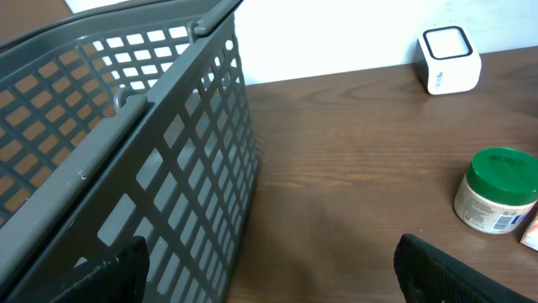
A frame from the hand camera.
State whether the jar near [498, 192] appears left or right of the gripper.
Right.

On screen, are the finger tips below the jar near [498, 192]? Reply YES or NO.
YES.

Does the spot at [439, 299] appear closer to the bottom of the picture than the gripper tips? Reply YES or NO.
YES.

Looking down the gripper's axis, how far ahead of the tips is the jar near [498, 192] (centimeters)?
Roughly 16.2 centimeters.

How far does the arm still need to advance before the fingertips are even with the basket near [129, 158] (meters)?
Roughly 0.044 meters.

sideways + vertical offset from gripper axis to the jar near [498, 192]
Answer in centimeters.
Right by 23.6 centimeters / down by 8.8 centimeters.

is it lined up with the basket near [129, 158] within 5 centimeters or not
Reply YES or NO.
NO.

